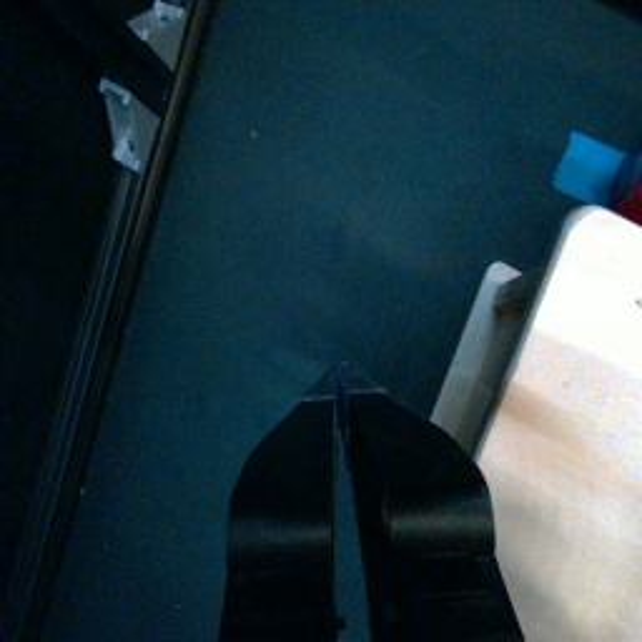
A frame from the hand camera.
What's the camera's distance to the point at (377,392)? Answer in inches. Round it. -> About 5in.
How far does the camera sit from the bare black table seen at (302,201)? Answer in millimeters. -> About 250mm.
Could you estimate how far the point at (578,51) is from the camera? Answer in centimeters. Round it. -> About 22cm.
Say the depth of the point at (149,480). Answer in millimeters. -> About 268mm.
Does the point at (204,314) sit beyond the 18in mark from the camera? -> No.
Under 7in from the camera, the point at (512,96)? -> No.
